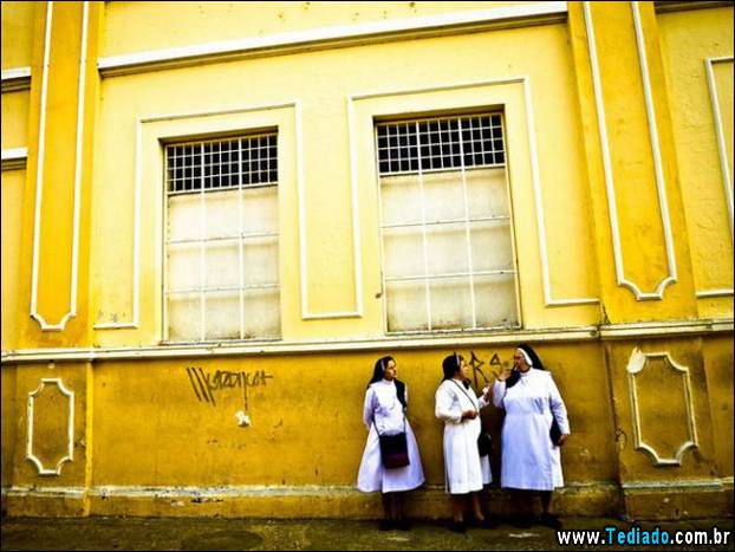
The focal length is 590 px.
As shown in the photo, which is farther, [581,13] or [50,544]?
[581,13]

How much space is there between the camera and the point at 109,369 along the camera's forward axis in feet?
22.1

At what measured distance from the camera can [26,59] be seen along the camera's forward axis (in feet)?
25.0

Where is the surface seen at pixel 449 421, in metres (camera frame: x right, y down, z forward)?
(0.76, 1.35, 5.51)

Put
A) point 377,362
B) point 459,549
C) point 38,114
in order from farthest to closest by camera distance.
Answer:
point 38,114 → point 377,362 → point 459,549

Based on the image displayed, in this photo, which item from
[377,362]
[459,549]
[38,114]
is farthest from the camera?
[38,114]

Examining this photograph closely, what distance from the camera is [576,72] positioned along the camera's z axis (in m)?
6.41

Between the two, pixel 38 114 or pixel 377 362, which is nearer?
pixel 377 362

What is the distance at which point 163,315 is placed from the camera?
6922 millimetres

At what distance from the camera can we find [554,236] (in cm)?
627

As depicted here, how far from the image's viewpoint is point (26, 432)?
671cm

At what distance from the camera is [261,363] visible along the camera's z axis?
6.46 metres

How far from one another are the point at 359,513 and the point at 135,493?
2481 mm

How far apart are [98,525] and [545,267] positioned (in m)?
5.34

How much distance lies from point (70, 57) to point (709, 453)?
329 inches

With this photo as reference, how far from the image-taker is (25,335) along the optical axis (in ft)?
22.6

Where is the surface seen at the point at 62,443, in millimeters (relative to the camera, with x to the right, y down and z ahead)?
(-3405, 1870, 6605)

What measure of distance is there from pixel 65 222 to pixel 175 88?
2.07 meters

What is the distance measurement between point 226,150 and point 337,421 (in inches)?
136

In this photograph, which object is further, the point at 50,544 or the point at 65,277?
the point at 65,277

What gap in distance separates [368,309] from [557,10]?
154 inches

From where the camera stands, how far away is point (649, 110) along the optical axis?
6203mm

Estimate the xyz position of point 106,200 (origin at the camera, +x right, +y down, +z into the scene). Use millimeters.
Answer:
(-3102, -900, 7055)
